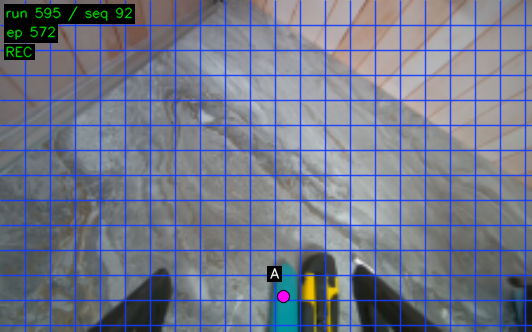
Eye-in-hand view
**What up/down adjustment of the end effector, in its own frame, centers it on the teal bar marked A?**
9.5 centimeters down

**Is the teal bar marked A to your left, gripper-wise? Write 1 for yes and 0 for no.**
0

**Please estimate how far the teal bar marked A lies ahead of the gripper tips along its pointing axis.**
approx. 4.9 centimeters

